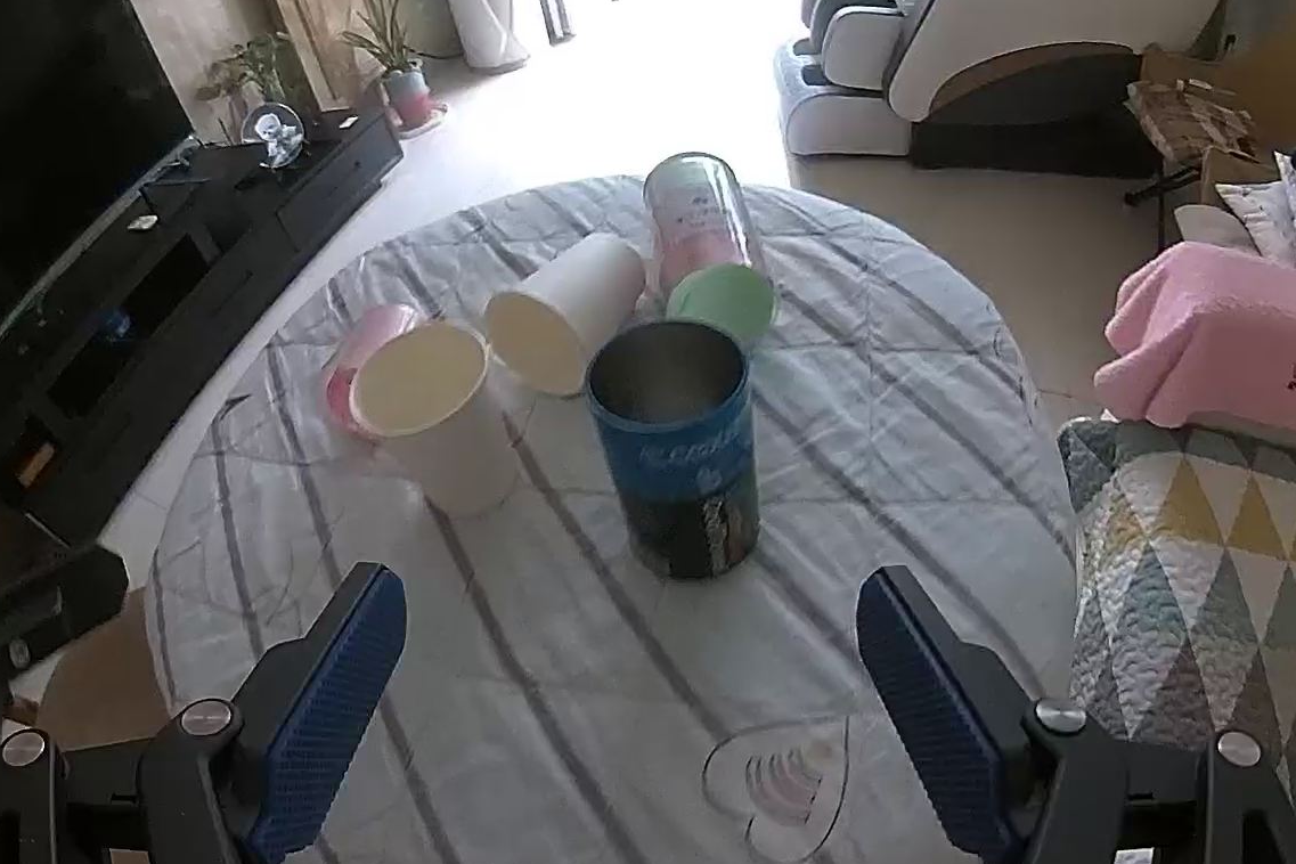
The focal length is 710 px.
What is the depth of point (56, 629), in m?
0.101
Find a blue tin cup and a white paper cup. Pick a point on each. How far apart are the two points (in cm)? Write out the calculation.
Blue tin cup: at (669, 386), depth ≈ 30.5 cm
White paper cup: at (422, 397), depth ≈ 34.0 cm
Gap in the image plane ≈ 12.0 cm
Depth gap = 34.0 − 30.5 = 3.5 cm
Straight-line distance = √(gap in the image plane² + depth gap²) = √(12.0² + 3.5²) = 12.5 cm
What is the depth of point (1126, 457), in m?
0.701
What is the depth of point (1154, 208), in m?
1.519
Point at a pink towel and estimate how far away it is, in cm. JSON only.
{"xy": [1213, 329], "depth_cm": 57.5}
